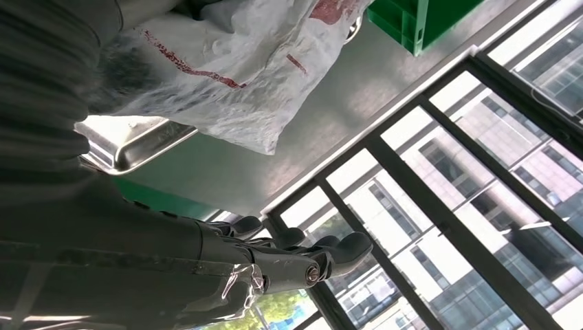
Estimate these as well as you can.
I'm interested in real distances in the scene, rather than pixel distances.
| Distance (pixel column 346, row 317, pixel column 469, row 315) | 1.06 metres |
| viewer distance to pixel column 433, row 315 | 2.62 metres |
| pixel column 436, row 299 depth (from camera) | 2.65 metres |
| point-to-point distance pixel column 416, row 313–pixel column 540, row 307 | 0.96 metres |
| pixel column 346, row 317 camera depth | 2.76 metres |
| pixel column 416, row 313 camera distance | 2.66 metres |
